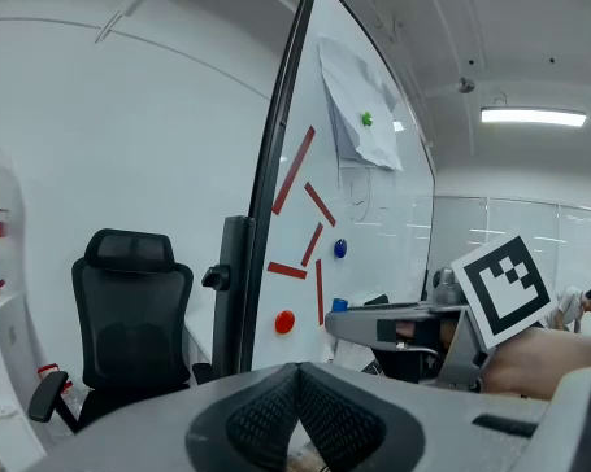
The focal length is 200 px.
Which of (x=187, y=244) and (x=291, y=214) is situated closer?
(x=291, y=214)

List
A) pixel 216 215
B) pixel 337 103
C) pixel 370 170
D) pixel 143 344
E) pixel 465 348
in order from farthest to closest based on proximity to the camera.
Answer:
pixel 216 215, pixel 143 344, pixel 370 170, pixel 337 103, pixel 465 348

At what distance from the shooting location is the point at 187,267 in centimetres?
79.0

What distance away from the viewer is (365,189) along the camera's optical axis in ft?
1.181

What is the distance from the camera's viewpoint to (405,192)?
1.890 ft

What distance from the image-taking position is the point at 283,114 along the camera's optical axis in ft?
0.683

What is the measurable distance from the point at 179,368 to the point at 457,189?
3822 millimetres

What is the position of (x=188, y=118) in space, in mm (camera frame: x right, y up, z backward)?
(-548, 635, -907)

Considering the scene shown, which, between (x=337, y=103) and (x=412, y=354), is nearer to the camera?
(x=412, y=354)

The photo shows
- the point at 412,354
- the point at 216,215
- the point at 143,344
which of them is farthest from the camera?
the point at 216,215

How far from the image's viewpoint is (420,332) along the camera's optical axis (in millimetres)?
126

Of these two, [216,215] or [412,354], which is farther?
[216,215]

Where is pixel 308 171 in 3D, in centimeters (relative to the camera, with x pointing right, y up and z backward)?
(1.6, 8.0, -24.2)

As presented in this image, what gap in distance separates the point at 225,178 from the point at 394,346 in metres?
1.119

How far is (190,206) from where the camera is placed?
923 mm

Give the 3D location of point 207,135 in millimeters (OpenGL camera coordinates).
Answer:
(-470, 558, -981)

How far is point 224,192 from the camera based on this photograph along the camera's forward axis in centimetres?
105.6

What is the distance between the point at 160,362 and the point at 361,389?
0.974 meters

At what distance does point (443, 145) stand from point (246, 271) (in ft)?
12.223

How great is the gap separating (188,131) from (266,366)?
44.32 inches

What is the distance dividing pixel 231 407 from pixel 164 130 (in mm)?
1154

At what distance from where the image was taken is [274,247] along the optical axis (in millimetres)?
208

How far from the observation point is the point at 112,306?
1.797ft
